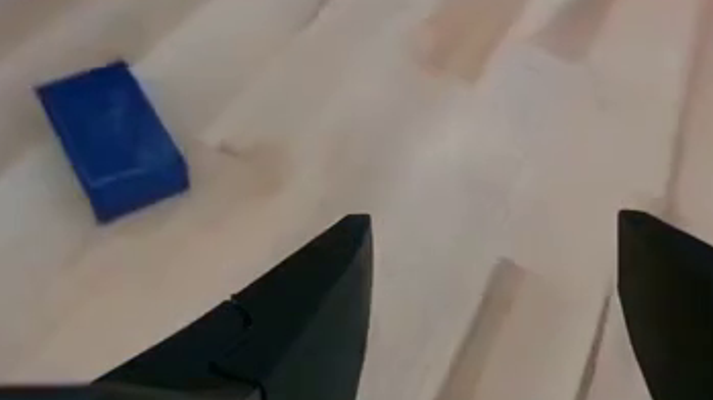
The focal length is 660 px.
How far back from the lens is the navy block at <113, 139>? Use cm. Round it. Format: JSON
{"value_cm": 26}
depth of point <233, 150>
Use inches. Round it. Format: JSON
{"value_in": 11}
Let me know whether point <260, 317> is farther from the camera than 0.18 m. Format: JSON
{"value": false}
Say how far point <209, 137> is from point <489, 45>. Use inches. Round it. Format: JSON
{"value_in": 6}
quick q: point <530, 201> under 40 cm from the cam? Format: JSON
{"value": true}
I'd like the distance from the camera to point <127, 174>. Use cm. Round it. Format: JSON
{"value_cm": 25}
